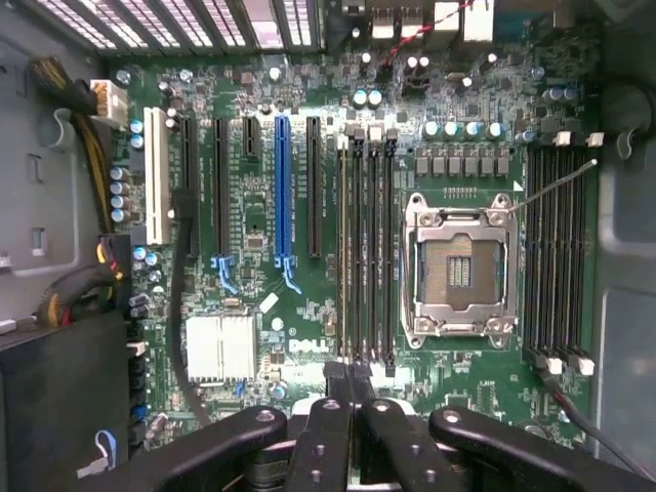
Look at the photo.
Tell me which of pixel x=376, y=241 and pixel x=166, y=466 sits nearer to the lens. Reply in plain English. Pixel x=166, y=466, by the look of it.
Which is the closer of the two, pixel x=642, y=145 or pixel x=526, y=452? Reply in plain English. Pixel x=526, y=452 is nearer.
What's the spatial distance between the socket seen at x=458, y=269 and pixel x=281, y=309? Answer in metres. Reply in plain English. I'd say 0.121 m.
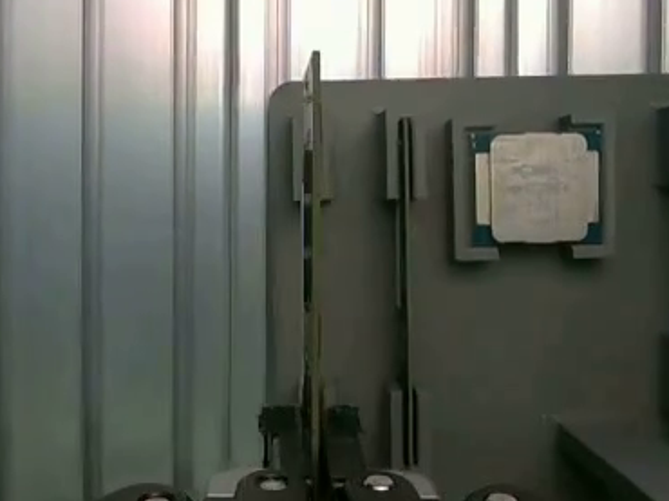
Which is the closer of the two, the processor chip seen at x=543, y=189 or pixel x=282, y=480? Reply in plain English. Pixel x=282, y=480 is nearer.
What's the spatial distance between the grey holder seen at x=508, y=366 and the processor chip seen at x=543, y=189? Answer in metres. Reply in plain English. I'd say 0.076 m.
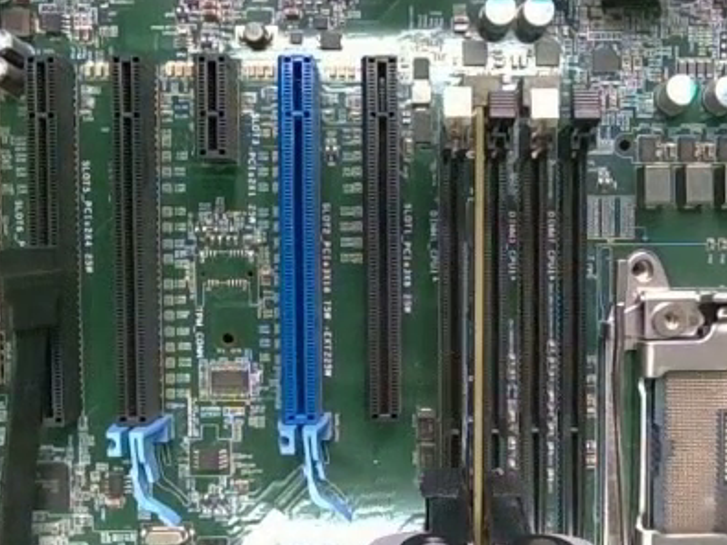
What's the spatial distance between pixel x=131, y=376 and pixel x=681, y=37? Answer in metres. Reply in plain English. I'd say 0.166 m.
